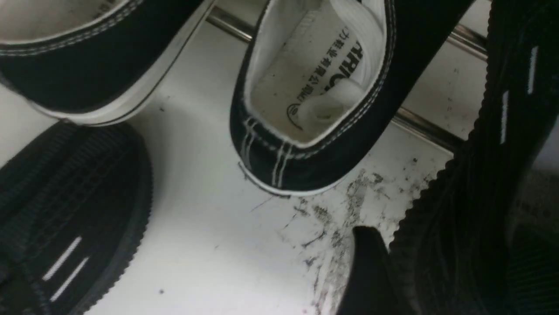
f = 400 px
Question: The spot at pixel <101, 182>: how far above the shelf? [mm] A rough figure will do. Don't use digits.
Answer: forty-eight millimetres

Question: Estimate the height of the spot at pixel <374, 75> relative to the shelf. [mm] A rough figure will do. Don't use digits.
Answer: one hundred thirty-nine millimetres

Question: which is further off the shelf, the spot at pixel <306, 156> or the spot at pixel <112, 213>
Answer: the spot at pixel <306, 156>

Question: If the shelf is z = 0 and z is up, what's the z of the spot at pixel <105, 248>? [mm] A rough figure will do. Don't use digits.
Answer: thirty-six millimetres

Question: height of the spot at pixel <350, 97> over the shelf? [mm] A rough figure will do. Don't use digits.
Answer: one hundred thirty-three millimetres

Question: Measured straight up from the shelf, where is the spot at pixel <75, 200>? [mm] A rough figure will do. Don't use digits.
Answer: fifty-four millimetres

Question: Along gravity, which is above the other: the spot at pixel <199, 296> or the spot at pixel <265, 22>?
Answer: the spot at pixel <265, 22>

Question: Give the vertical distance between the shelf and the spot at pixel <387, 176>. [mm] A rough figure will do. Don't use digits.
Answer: zero millimetres

